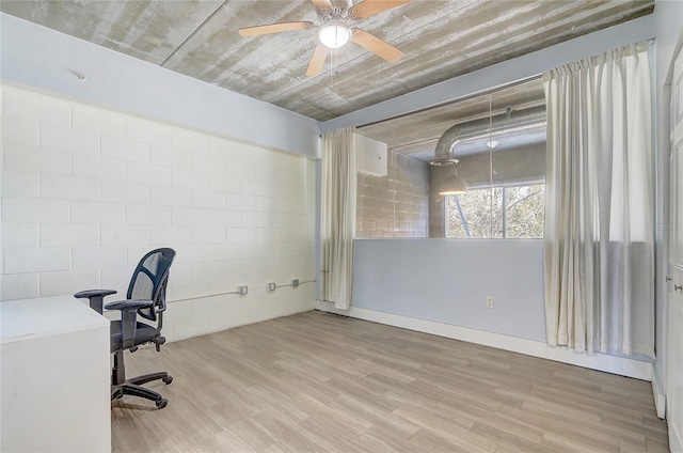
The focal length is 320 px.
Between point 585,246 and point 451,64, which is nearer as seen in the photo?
point 585,246

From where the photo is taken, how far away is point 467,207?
356cm

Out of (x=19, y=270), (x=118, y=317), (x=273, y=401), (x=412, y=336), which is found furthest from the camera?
(x=412, y=336)

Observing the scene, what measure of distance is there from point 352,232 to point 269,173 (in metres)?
1.45

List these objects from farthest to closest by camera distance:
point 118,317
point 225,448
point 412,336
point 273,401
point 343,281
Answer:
1. point 343,281
2. point 412,336
3. point 118,317
4. point 273,401
5. point 225,448

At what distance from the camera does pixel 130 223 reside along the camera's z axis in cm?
325

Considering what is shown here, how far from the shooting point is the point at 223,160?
405 centimetres

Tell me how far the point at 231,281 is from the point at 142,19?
9.23ft

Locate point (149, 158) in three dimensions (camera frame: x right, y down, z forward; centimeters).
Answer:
(-205, -73, 342)

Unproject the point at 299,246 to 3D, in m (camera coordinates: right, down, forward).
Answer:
(-0.65, 0.31, 4.93)

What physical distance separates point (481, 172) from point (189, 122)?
328 centimetres

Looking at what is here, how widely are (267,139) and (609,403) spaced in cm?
430

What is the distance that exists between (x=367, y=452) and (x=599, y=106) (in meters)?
3.14

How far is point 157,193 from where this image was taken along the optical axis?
3.46 m

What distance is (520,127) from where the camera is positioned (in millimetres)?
3250

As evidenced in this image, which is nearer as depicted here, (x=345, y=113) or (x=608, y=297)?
(x=608, y=297)

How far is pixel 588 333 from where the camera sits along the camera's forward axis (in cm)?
267

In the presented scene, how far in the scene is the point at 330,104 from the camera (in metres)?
4.38

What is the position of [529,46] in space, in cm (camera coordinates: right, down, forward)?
(177, -169, 300)

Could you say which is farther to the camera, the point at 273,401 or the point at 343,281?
the point at 343,281

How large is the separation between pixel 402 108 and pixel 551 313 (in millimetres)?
2812

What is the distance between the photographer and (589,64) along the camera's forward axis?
2721 mm

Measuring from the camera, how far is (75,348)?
4.94ft
